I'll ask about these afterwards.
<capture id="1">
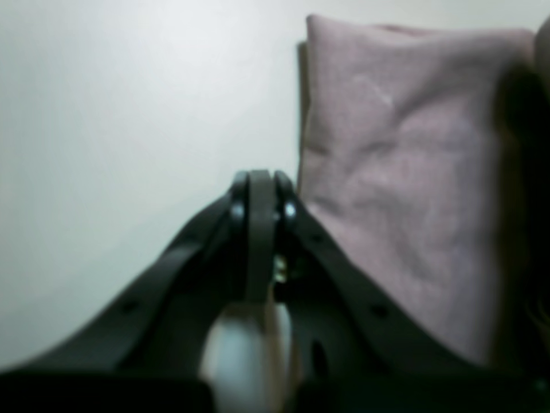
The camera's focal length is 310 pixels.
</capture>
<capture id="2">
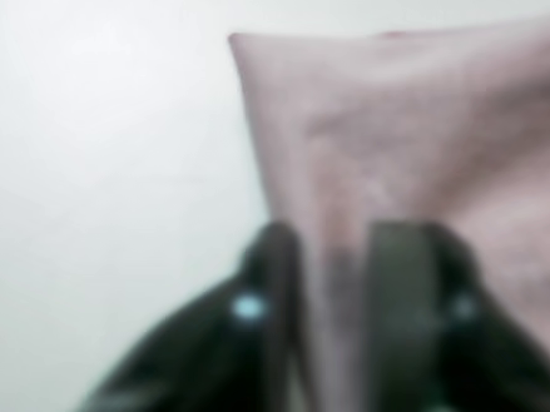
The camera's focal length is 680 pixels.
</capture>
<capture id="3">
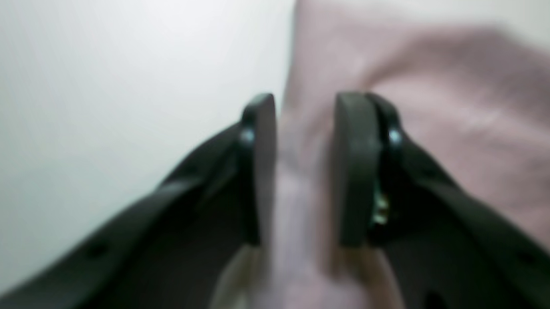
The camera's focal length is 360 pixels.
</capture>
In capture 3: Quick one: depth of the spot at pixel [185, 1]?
Approximately 14.0 centimeters.
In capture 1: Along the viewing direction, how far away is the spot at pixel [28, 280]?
Approximately 10.6 centimeters.
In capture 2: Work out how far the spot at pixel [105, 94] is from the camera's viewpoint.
Approximately 14.9 centimeters.
